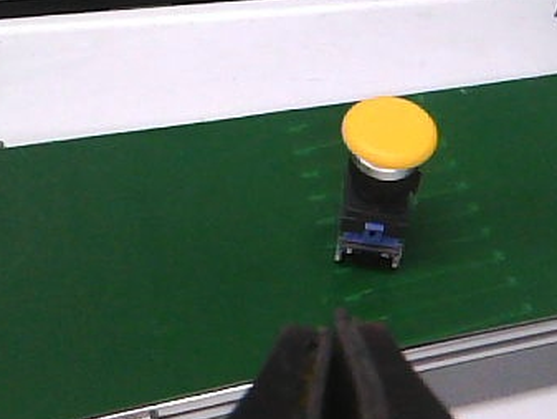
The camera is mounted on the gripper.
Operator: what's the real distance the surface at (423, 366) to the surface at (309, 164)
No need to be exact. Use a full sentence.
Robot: Measured point to point, the surface at (423, 366) and the surface at (309, 164) are 11cm apart.
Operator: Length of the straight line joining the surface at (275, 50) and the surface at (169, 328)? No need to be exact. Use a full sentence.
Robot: The surface at (169, 328) lies at a distance from the surface at (275, 50) of about 27cm.
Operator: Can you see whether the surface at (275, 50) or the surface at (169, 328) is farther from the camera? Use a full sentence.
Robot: Comparing the surface at (275, 50) with the surface at (169, 328), the object at greater depth is the surface at (275, 50).
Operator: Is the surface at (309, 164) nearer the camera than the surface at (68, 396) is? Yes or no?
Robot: No
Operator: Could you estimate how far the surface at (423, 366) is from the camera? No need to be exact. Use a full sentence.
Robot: From the viewpoint of this photo, the surface at (423, 366) is 35cm away.
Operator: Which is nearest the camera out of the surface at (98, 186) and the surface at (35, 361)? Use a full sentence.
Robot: Of the surface at (98, 186) and the surface at (35, 361), the shallower in depth is the surface at (35, 361).
